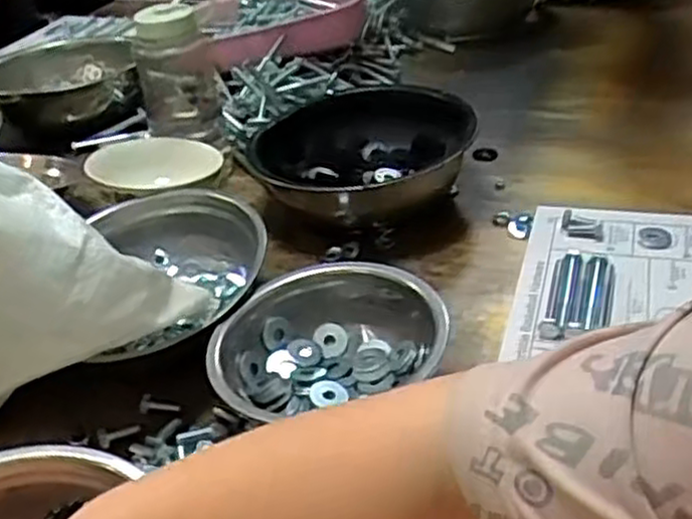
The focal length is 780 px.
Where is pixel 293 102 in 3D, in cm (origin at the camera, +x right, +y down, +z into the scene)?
(-7.2, -21.5, 105.7)

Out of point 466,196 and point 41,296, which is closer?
point 41,296

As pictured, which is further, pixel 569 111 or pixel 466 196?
pixel 569 111

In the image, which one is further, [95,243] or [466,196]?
[466,196]

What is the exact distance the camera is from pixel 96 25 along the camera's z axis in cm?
150.6

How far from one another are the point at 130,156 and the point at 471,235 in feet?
1.351

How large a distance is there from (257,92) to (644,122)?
50.7 cm

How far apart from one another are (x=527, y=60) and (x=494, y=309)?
721 mm

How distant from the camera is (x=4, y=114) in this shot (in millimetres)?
1031

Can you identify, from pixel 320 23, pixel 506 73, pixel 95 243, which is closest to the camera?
pixel 95 243

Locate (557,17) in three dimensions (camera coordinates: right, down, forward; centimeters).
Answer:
(36.9, -42.2, 136.4)

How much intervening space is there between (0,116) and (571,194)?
2.371 feet

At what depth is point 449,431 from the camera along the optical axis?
287mm

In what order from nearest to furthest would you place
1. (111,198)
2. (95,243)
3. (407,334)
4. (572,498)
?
(572,498) < (95,243) < (407,334) < (111,198)

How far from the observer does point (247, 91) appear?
1.021 meters

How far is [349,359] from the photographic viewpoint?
63.0cm

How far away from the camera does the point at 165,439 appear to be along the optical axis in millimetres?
575

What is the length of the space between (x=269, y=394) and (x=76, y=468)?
0.169 metres

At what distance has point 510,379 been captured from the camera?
28.5 centimetres

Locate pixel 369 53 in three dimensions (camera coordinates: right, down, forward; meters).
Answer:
(0.037, -0.320, 1.209)

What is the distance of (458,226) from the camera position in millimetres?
800

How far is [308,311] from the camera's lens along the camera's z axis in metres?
0.645

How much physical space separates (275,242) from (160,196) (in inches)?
4.87
